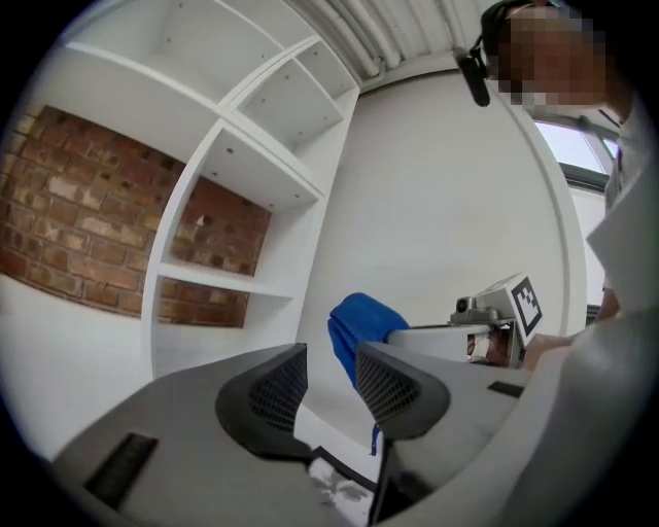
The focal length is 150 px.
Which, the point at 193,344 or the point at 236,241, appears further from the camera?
the point at 236,241

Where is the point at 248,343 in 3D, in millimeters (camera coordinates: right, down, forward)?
(-250, 249, 420)

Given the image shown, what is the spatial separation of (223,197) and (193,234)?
0.535 feet

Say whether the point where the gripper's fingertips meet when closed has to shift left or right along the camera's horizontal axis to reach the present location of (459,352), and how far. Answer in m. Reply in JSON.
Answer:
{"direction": "right", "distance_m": 0.098}

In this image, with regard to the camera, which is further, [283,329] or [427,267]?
[427,267]

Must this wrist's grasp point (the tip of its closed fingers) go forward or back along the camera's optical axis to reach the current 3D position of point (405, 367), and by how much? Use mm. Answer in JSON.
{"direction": "back", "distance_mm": 46}

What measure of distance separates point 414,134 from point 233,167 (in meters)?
0.908

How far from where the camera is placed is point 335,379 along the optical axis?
57.1 cm

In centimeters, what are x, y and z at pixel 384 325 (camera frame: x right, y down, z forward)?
(5.3, 6.0, 13.9)

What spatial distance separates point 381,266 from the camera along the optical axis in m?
0.599

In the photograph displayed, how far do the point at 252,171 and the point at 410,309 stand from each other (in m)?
0.616

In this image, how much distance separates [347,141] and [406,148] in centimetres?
47.4

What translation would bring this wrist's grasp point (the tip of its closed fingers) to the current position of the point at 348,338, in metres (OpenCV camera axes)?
(0.011, 0.021, 0.034)

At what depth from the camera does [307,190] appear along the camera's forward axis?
348 mm

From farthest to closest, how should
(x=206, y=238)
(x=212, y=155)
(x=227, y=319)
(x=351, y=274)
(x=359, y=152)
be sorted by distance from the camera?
(x=359, y=152) > (x=351, y=274) > (x=227, y=319) > (x=206, y=238) > (x=212, y=155)

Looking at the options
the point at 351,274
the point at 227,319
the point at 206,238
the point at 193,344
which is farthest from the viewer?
the point at 351,274

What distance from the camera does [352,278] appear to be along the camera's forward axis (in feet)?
2.165

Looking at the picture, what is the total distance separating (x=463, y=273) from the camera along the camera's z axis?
16.49 inches

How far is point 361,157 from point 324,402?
1300 millimetres

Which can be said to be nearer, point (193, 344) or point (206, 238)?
point (193, 344)

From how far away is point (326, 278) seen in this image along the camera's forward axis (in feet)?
2.421

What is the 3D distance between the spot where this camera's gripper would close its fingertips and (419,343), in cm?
7.0

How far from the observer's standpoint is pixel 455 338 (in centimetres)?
9.9

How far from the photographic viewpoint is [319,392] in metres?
0.591

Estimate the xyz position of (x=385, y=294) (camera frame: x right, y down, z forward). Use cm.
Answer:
(21.2, 11.9, 56.0)

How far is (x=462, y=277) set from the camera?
16.48 inches

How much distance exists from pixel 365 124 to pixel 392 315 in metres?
1.306
